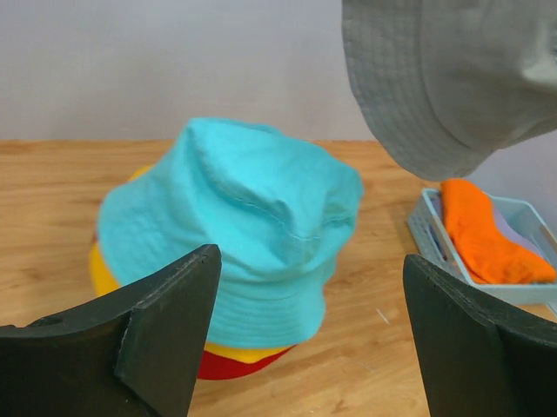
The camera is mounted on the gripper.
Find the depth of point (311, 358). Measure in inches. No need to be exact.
19
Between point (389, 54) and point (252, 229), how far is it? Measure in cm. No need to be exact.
15
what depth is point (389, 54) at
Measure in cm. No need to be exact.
22
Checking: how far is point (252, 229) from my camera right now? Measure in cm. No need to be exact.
28
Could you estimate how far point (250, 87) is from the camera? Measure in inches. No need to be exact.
26
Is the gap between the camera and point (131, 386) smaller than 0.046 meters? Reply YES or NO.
NO
